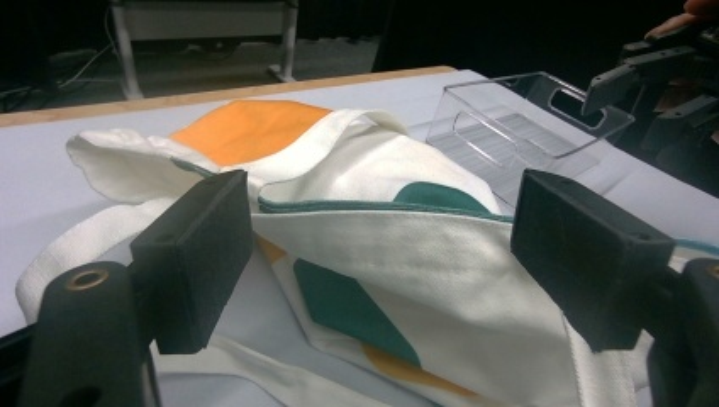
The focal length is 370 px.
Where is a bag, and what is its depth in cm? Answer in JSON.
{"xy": [382, 231], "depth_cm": 17.1}
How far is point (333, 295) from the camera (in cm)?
23.1
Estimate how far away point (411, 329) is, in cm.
20.8
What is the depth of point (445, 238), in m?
0.17
